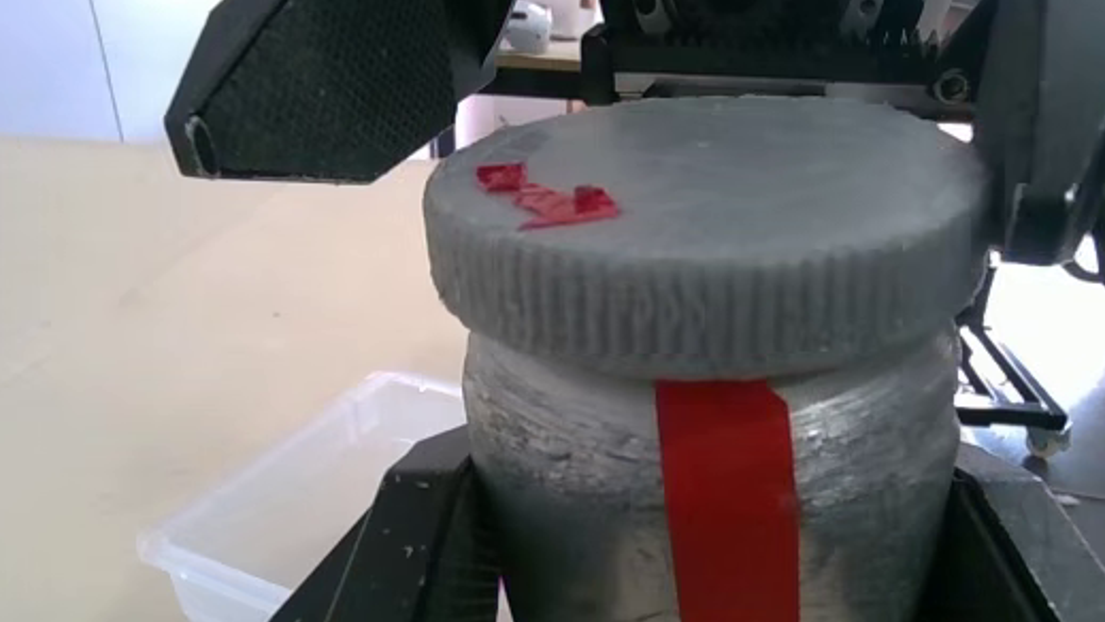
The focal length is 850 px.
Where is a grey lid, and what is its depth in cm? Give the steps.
Pixel: (727, 197)
Edge pixels: (429, 238), (986, 238)
Size in the image = 986 − 429 = 557 px
Real size ≈ 4.4 cm
Distance from the camera = focal length × real size ÷ size in the image = 850 × 4.4 ÷ 557 = 6.7 cm
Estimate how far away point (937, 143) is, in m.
0.077
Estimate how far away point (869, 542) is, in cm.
6.8
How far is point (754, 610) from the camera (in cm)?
6.8
